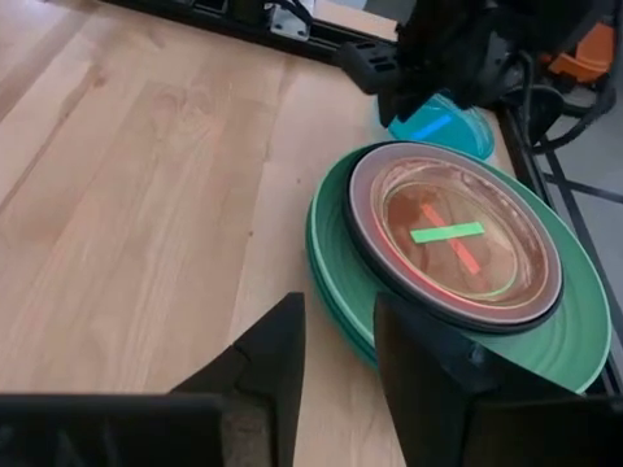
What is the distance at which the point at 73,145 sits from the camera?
0.37 m

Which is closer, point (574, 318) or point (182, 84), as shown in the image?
point (574, 318)

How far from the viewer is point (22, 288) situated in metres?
0.28

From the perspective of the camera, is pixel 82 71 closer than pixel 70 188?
No

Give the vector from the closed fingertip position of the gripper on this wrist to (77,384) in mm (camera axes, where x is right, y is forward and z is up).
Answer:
(-154, 145, -76)

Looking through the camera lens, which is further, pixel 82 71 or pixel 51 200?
pixel 82 71

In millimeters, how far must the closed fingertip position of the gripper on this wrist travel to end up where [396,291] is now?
187

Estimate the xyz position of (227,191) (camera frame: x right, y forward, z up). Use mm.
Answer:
(-77, 382, 39)

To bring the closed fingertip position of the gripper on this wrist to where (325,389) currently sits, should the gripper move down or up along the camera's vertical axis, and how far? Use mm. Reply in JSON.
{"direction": "down", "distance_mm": 92}

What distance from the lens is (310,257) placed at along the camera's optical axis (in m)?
0.30

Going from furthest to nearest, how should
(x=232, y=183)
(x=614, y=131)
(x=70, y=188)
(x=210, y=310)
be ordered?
1. (x=614, y=131)
2. (x=232, y=183)
3. (x=70, y=188)
4. (x=210, y=310)

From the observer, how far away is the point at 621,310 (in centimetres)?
164.9

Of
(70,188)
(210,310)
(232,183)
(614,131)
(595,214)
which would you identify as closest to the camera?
(210,310)

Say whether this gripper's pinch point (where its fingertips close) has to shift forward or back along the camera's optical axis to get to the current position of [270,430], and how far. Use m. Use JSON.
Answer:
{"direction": "back", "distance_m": 0.054}

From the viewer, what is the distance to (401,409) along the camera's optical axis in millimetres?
85

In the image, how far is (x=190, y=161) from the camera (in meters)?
0.39

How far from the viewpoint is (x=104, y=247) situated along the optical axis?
0.32 m

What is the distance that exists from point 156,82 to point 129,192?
161 mm

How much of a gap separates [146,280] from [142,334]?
0.138 feet

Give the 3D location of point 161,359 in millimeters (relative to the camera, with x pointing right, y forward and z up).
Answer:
(-101, 278, -85)

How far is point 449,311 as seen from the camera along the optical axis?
281mm

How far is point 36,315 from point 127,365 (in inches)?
2.79

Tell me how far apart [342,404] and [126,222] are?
8.58 inches

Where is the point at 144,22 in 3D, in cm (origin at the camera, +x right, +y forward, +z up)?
(-20.8, 51.1, 26.3)

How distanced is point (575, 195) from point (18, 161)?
2279mm

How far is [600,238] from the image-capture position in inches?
74.27

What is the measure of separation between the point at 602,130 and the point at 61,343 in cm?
300.3
